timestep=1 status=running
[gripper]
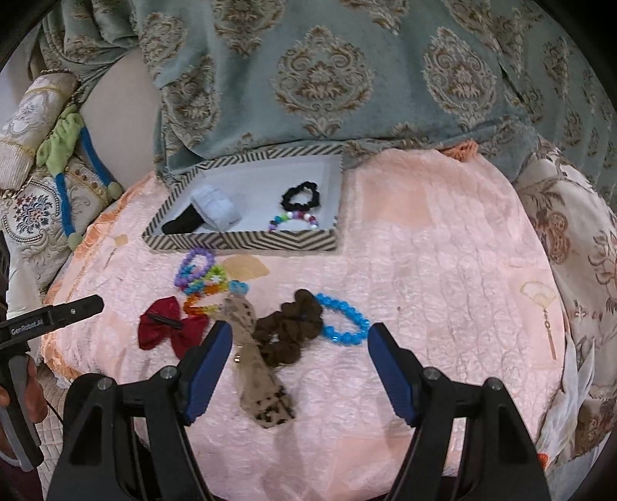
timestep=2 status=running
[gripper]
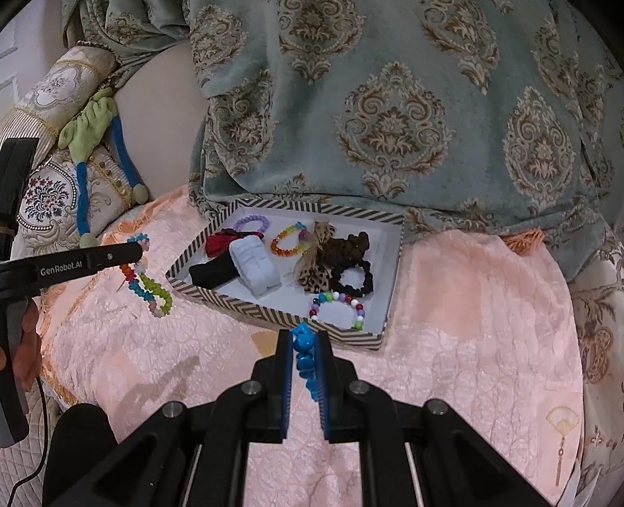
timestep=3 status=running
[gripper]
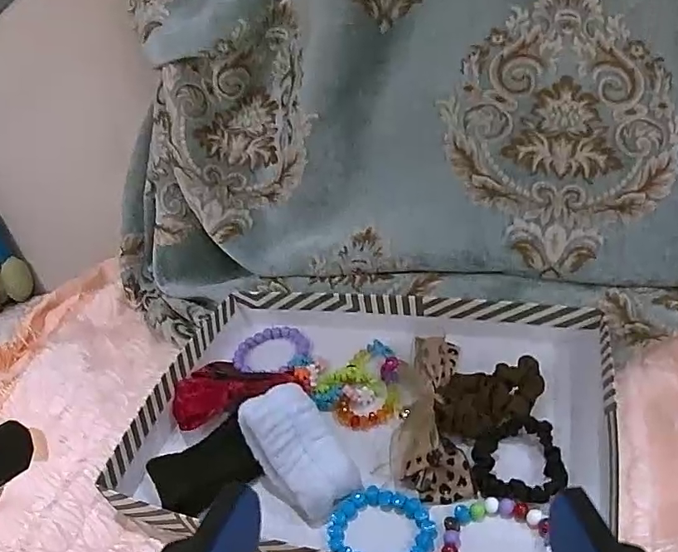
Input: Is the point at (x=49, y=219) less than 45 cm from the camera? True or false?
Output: false
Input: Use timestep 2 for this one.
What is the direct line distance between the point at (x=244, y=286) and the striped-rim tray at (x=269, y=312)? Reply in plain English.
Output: About 9.2 cm, straight-line.
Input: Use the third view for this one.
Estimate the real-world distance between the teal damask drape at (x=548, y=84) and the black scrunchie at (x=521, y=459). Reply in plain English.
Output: Looks like 30.5 cm.
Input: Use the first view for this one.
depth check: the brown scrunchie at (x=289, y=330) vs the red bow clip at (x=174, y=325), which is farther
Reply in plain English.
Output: The red bow clip, I'd say.
